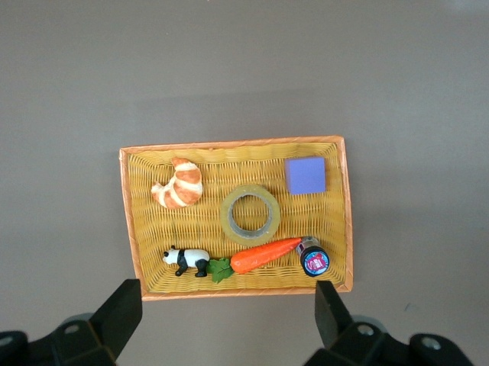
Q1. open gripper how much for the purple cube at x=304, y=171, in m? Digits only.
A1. 0.07

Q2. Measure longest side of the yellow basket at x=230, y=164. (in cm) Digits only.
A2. 39

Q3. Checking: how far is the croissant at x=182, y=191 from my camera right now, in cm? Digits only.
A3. 53

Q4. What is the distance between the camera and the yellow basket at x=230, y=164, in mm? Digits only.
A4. 576

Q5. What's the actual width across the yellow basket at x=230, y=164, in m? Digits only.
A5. 0.28

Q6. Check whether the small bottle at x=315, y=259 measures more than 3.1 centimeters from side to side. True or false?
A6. True.

